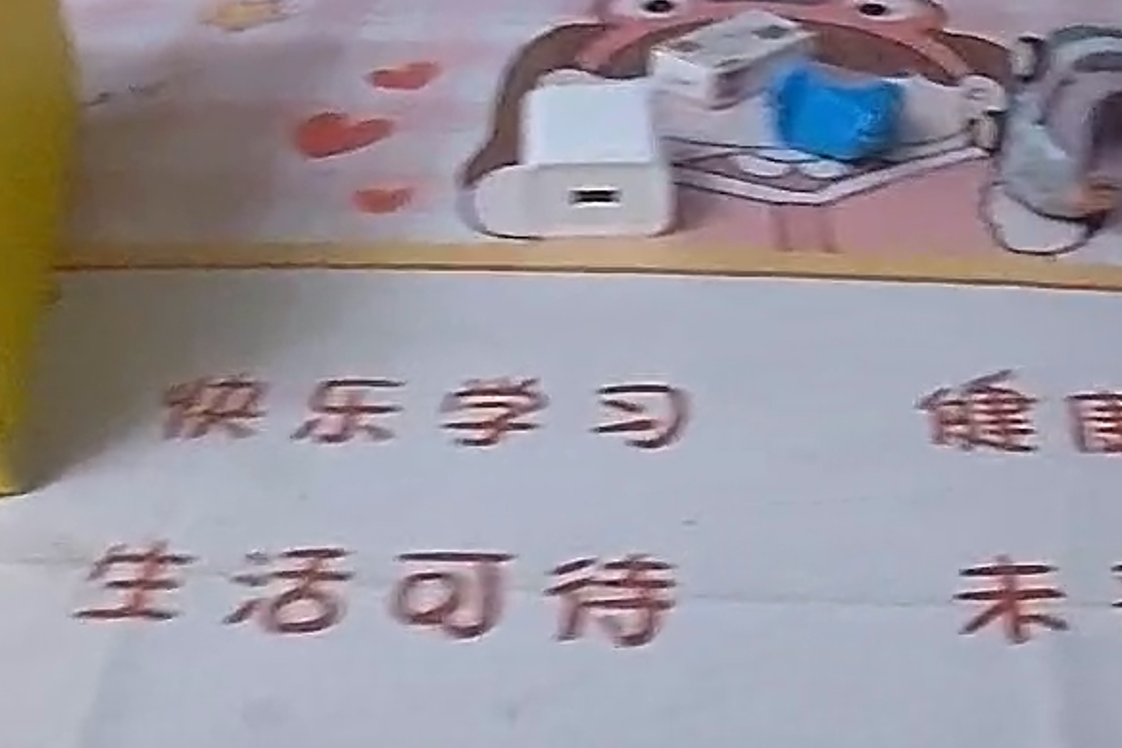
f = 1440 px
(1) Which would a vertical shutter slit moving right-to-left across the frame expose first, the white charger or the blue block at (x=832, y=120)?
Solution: the blue block
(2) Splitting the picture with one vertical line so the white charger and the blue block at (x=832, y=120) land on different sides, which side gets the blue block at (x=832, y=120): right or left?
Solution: right
